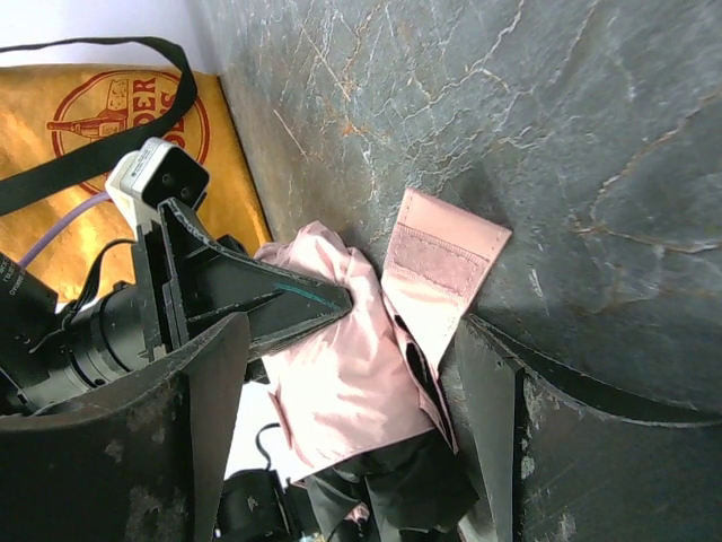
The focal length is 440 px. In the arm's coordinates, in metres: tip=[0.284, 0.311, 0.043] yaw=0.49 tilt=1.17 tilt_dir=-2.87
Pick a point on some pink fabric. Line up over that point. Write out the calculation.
Pink fabric: at (346, 395)
Spot straight below the gripper: (427, 300)
Gap right in the picture ≈ -0.010 m
Gap up in the picture ≈ -0.053 m
Picture right, in the arm's axes = (cos(yaw), sin(yaw)) = (cos(0.49), sin(0.49)) = (0.882, 0.471)
Picture up, in the arm's axes = (-sin(yaw), cos(yaw)) = (-0.471, 0.882)
Move = gap right × picture right + gap up × picture up = -0.010 × (0.882, 0.471) + (-0.053) × (-0.471, 0.882) = (0.016, -0.051) m
Target = tip + move = (0.284, 0.311) + (0.016, -0.051) = (0.300, 0.260) m
Distance to move = √(0.016² + (-0.051)²) = 0.053 m
Lined up before the move (within 0.02 m)? 0.053 ≥ 0.02, so no
